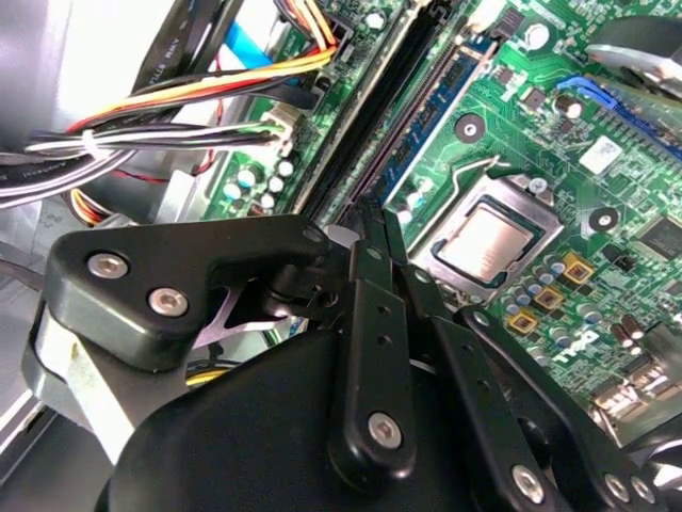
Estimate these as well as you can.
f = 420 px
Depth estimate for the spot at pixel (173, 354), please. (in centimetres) 7.3 centimetres
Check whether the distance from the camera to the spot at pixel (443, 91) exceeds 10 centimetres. Yes
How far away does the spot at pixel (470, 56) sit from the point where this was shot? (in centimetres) 15.4 centimetres
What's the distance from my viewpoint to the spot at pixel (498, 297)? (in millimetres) 208 millimetres
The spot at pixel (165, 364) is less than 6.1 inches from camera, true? Yes
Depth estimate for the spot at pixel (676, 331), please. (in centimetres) 21.2 centimetres
